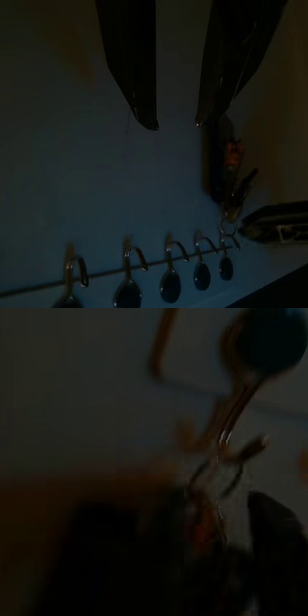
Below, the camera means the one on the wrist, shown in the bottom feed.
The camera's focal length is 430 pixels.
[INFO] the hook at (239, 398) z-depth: 13.0cm.
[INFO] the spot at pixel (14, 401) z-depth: 12.4cm.
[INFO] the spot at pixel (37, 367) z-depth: 12.0cm.
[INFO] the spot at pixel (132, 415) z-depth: 13.0cm.
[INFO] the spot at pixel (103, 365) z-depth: 12.2cm.
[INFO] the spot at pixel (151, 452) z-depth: 13.7cm.
